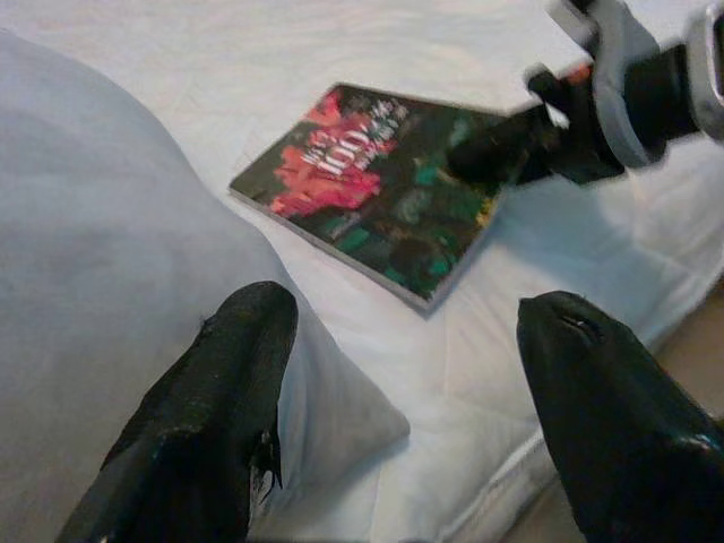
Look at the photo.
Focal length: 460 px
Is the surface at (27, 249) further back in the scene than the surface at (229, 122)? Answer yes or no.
No
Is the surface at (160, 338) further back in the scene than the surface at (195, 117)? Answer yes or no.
No
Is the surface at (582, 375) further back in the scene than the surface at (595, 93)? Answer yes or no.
No
